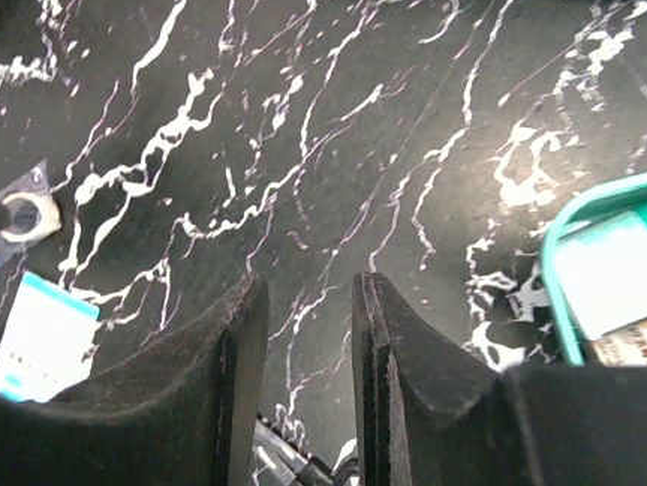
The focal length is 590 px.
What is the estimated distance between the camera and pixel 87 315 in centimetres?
36.3

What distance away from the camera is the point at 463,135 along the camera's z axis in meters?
0.298

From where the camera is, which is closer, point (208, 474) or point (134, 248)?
point (208, 474)

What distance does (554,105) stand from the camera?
11.20 inches

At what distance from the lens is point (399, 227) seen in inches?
12.12

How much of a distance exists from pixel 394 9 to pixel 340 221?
116mm

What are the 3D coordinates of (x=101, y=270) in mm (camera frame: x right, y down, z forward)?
(-135, 17, 362)

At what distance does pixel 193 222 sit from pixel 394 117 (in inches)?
5.10

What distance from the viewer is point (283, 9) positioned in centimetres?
32.7

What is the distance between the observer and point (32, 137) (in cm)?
37.8

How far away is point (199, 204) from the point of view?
34.2cm

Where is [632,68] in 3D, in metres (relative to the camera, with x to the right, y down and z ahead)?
(0.149, -0.084, 0.274)

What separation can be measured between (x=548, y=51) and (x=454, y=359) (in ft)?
0.800

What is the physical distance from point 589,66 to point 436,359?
24.5 cm

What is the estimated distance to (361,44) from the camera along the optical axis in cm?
31.3

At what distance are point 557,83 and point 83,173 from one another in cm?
27.9

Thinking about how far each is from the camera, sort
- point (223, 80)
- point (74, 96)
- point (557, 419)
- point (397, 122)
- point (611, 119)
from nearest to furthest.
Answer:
1. point (557, 419)
2. point (611, 119)
3. point (397, 122)
4. point (223, 80)
5. point (74, 96)

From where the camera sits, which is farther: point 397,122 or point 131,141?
point 131,141

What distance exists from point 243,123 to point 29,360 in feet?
0.661

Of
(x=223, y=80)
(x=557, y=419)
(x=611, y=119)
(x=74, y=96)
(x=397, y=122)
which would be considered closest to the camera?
(x=557, y=419)

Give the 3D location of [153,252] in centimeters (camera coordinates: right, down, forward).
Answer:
(-10.0, 0.6, 35.1)

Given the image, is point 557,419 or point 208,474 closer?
point 557,419

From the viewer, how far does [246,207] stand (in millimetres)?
334
